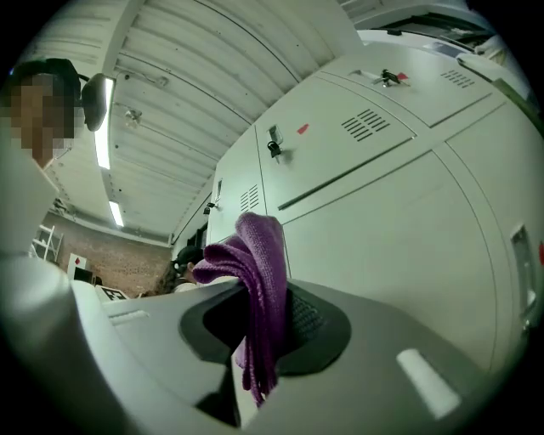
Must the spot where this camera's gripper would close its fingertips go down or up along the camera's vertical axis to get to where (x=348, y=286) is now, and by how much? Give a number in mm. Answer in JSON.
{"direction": "down", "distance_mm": 36}

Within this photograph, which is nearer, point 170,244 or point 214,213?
point 214,213

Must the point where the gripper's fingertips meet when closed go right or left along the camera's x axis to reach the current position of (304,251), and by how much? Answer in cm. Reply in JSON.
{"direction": "right", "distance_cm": 5.9}

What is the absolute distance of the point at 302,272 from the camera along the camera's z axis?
7.06 inches

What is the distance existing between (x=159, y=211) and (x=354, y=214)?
3.44m

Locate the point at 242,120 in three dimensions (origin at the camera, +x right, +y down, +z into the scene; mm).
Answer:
(-328, -1113, 1281)

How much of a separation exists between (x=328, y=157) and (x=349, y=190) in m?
0.07

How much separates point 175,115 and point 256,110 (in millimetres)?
932

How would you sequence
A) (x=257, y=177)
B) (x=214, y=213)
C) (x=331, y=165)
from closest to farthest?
(x=331, y=165) < (x=257, y=177) < (x=214, y=213)

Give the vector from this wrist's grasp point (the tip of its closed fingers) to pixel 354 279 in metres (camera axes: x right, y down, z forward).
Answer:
(0.110, 0.027, 0.024)

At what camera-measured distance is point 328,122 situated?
0.717 feet

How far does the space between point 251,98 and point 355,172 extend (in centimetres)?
154.1

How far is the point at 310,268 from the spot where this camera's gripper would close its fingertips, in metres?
0.10

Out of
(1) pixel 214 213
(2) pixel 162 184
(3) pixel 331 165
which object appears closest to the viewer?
(3) pixel 331 165

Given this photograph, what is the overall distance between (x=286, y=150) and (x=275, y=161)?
3.6 cm

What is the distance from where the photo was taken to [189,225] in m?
2.61

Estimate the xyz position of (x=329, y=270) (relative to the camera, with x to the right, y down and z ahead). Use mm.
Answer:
(79, 75, 155)

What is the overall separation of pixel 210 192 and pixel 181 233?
72.46 inches

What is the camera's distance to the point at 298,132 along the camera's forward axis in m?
0.27

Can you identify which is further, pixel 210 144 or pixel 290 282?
pixel 210 144

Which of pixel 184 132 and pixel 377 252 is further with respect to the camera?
pixel 184 132

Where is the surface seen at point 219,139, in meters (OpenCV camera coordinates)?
(-0.653, -0.967, 1.440)

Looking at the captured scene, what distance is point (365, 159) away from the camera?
0.16 meters

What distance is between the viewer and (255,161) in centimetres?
36.1

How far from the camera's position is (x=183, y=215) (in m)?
2.65

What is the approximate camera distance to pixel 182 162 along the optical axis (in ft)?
5.17

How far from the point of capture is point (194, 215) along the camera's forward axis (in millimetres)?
2320
